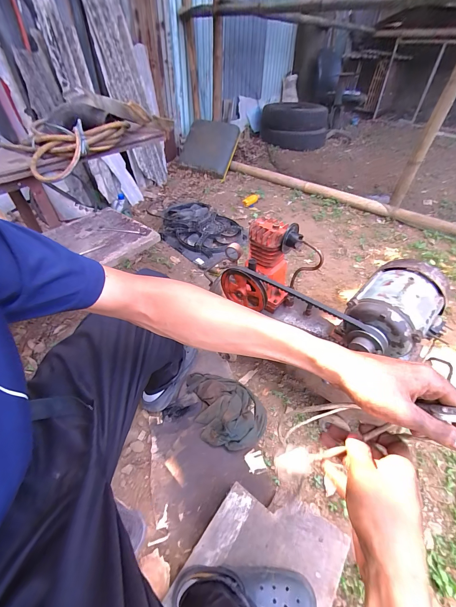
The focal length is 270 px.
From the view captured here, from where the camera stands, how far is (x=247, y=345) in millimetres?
306

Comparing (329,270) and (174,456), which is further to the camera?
(329,270)

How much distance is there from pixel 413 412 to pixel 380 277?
455 millimetres

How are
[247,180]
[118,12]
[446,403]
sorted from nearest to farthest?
[446,403], [118,12], [247,180]

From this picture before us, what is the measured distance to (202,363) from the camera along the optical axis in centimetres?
102.4

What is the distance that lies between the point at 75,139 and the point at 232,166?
1816mm

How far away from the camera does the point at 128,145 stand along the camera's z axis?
87.9 centimetres

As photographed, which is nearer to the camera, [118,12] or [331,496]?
[331,496]

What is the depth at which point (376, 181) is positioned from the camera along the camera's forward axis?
2.427m

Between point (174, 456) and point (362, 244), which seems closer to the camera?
point (174, 456)

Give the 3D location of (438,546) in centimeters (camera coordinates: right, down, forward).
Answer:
(51.2, 59.3, 64.5)

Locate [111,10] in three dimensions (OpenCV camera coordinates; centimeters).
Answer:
(-56.8, -143.5, 131.0)

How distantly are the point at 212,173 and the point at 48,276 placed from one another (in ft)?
7.396

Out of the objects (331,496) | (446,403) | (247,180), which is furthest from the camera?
(247,180)

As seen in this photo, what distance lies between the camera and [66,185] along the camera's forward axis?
5.205 feet

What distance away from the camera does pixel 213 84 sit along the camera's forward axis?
6.910ft

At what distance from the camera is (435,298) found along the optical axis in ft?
1.843

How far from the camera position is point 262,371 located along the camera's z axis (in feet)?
3.299

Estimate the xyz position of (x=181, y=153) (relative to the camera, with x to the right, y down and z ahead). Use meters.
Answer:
(-0.425, -1.368, 2.441)

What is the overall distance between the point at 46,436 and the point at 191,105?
2395 mm

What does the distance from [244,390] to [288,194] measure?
5.902ft

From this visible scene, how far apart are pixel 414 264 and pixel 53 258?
68.0cm

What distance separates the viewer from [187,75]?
1953 mm
